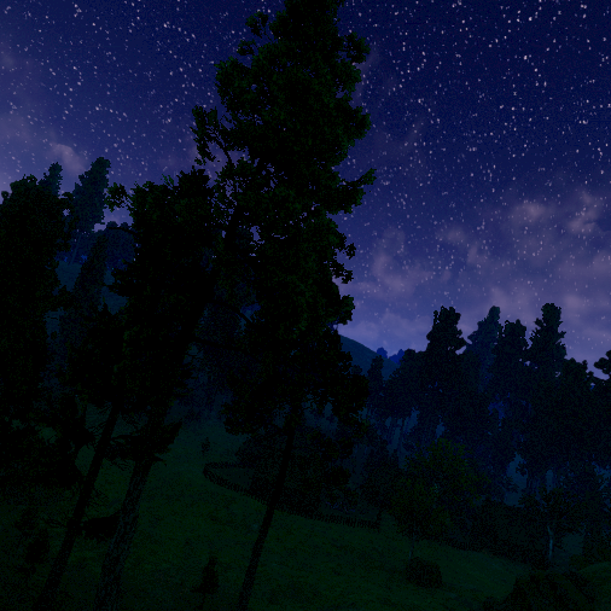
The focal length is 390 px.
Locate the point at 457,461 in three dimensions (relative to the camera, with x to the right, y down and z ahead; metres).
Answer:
(25.16, 26.00, 67.33)

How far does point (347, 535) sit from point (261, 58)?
2395 inches

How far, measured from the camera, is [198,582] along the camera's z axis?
116ft

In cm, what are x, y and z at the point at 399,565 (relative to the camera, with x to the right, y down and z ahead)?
(1167, 3287, 5118)

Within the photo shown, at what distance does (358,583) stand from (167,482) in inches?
1217

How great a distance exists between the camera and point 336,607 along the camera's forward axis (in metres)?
35.5

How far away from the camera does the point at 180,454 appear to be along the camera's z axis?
255 feet

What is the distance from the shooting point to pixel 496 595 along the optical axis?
43870 millimetres

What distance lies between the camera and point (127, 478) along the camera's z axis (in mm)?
57133

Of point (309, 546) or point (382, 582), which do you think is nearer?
point (382, 582)

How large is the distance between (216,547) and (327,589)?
12.9m

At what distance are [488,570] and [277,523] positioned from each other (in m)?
35.3

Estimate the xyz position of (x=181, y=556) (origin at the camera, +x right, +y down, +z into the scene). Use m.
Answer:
(-12.71, 25.30, 39.80)

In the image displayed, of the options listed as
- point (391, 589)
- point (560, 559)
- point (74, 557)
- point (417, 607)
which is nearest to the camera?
point (74, 557)

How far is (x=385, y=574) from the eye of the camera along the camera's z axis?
47.1 m

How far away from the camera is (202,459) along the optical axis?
78.4 meters

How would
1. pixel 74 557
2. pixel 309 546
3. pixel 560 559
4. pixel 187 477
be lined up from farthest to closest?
pixel 560 559 → pixel 187 477 → pixel 309 546 → pixel 74 557

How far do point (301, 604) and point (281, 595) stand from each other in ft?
6.60

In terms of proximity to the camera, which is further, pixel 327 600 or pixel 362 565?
pixel 362 565

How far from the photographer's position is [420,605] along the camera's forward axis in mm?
38380

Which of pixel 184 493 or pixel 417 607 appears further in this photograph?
pixel 184 493

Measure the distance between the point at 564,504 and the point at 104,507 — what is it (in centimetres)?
7744

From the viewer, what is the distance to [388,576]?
46.3 m
